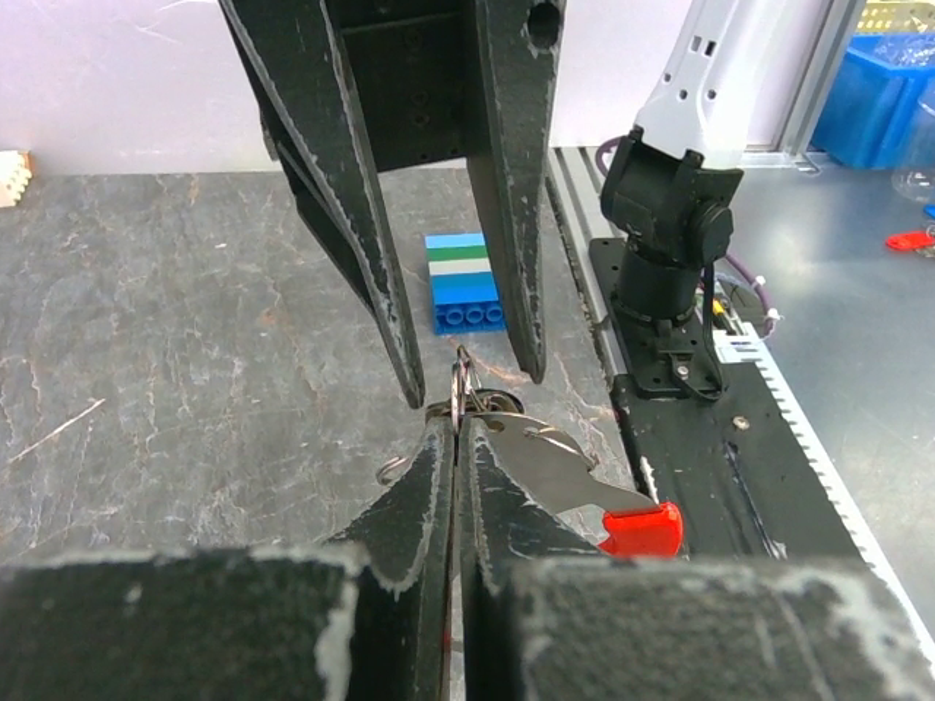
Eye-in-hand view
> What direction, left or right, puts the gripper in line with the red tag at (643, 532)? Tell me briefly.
For the red tag at (643, 532), it's right.
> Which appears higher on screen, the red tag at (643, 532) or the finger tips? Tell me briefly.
The finger tips are higher in the photo.
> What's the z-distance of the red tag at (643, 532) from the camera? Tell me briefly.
170 millimetres from the camera.
